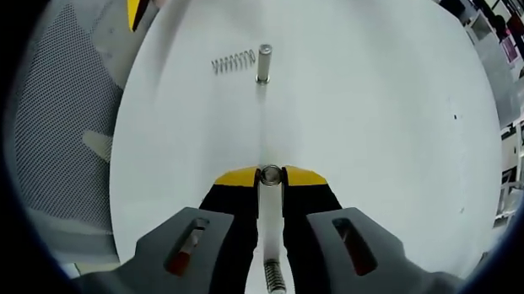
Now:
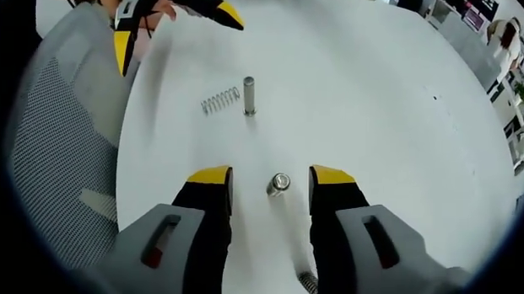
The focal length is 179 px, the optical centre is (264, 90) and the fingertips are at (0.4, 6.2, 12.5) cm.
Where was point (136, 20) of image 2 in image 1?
out of view
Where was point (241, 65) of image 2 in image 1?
[263, 27]
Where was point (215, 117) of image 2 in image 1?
[225, 78]
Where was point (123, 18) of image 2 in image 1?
out of view
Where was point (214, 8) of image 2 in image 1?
out of view
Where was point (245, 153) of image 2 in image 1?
[248, 125]
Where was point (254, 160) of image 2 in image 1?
[255, 134]
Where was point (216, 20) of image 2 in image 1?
out of view
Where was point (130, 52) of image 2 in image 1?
[143, 7]
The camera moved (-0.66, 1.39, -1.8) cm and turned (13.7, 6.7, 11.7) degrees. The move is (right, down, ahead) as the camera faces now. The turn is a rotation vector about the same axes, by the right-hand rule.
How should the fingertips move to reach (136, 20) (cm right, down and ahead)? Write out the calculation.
Same point in image 1: out of view, so can't triangulate
Estimated depth ≈ 15.2 cm
Right of the camera ≈ -14.5 cm
Down from the camera ≈ -7.9 cm
From the fingertips = (right, down, depth) - fingertips = (-14.5, -7.9, 15.2) - (0.4, 6.2, 12.5) = (-14.9, -14.1, 2.7) cm
Would the fingertips close on that exact spot? no
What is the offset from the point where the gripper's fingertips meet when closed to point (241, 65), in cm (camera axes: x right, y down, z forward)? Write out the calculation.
Same point in image 1: (263, 27)
Lens distortion: too large to triangulate
Estimated depth ≈ 28.4 cm
Right of the camera = (x - centre x) × depth / focal length = (241 - 264) × 28.4 / 179 = -3.6 cm
Down from the camera = (y - centre y) × depth / focal length = (65 - 90) × 28.4 / 179 = -4.0 cm
From the fingertips = (right, down, depth) - fingertips = (-3.6, -4.0, 28.4) - (0.4, 6.2, 12.5) = (-4.0, -10.2, 15.9) cm
Would the fingertips close on that exact spot? no
